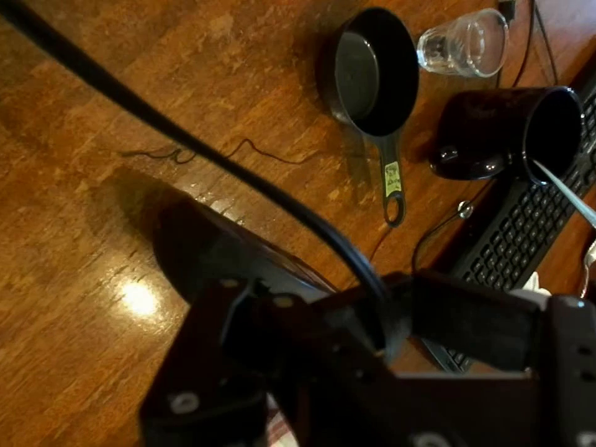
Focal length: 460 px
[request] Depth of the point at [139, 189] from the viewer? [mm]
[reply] Looks like 307 millimeters.
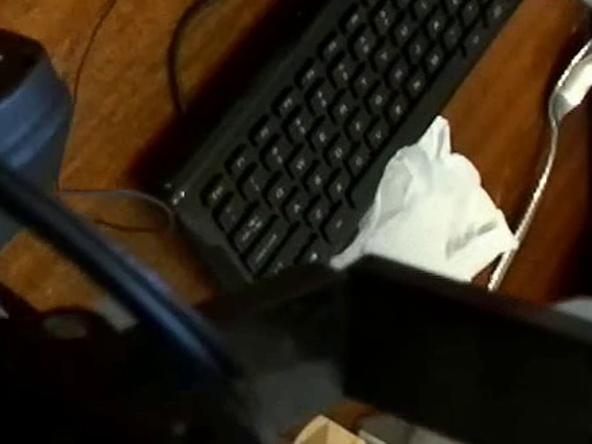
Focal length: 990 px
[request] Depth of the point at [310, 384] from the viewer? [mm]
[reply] Looks like 152 millimeters.
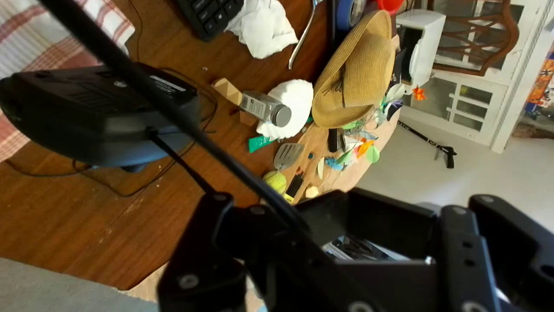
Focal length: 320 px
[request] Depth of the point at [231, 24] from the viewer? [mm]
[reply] Looks like 545 millimeters.
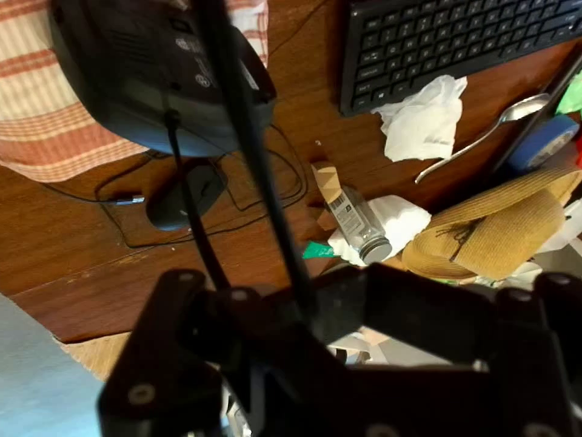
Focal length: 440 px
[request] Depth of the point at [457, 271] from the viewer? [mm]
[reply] Looks like 851 millimeters.
